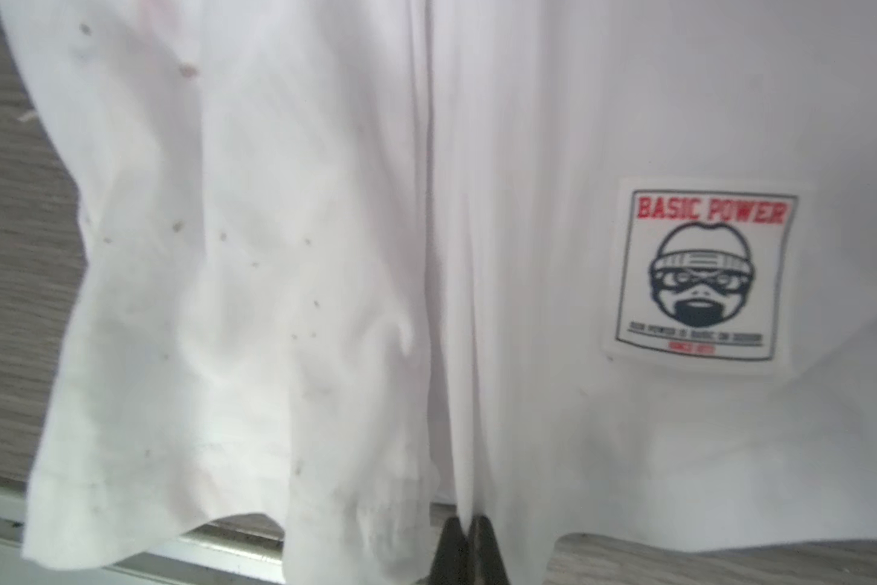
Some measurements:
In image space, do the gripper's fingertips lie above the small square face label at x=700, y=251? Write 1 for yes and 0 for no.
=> 0
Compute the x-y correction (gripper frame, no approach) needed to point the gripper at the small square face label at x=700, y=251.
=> 5.5 cm right / 5.5 cm up
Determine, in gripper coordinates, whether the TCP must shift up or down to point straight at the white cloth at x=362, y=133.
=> Up
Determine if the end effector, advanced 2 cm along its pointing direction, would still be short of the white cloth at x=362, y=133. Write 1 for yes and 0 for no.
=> 1
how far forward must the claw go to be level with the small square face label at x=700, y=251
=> Roughly 2.8 cm
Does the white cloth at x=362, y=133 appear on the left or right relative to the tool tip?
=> Left
